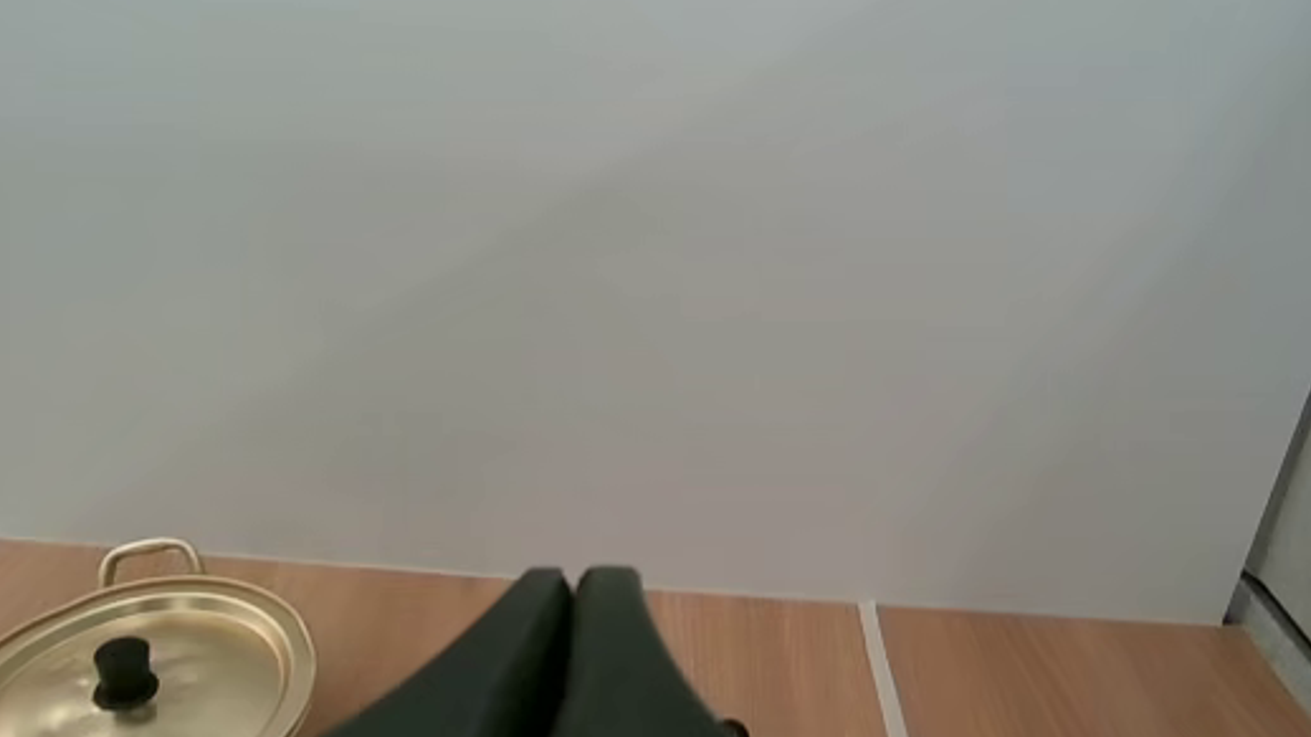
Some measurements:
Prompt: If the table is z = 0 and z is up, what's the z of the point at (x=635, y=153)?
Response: 303 millimetres

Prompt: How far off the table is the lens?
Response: 442 millimetres

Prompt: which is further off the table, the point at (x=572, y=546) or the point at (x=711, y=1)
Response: The point at (x=711, y=1)

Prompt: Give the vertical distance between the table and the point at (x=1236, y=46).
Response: 387 millimetres

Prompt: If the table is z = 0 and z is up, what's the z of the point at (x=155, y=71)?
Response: 330 millimetres

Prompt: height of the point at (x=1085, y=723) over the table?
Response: 0 millimetres

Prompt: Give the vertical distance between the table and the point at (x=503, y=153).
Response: 297 millimetres

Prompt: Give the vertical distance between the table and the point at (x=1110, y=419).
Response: 155 millimetres

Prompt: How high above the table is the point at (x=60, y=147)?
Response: 283 millimetres

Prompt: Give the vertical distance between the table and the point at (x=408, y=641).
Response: 0 millimetres

